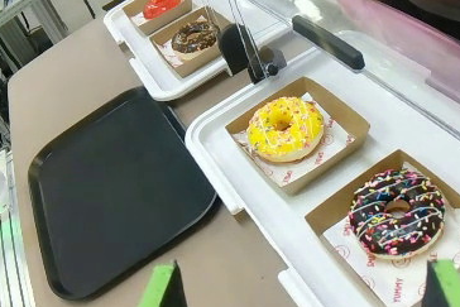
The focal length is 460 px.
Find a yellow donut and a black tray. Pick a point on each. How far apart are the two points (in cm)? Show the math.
Yellow donut: pixel (287, 126), depth ≈ 57.3 cm
Black tray: pixel (118, 187), depth ≈ 61.1 cm
Gap across the image ≈ 25.3 cm
Depth gap = 61.1 - 57.3 = 3.8 cm
Distance = √(gap across the image² + depth gap²) = √(25.3² + 3.8²) = 25.6 cm
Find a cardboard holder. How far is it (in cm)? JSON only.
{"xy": [357, 126], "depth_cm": 53.6}
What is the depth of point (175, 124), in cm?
65.9
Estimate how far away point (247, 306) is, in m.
0.44
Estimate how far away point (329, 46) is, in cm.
35.1
